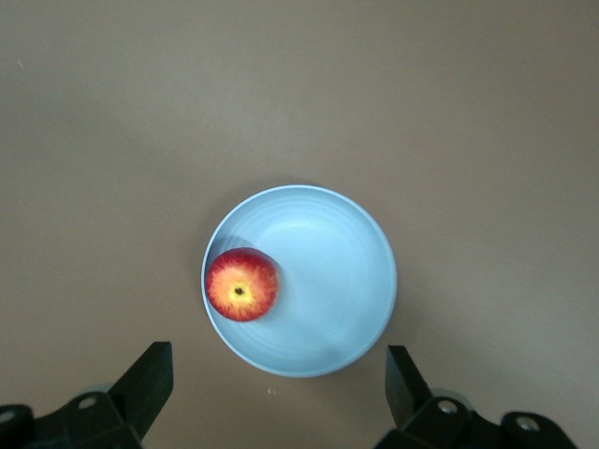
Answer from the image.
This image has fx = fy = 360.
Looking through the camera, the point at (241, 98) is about 39 cm away.
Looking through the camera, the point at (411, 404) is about 12 cm away.
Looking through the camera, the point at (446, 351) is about 40 cm away.
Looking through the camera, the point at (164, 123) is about 39 cm away.
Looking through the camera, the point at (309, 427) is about 41 cm away.
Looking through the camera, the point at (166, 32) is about 39 cm away.
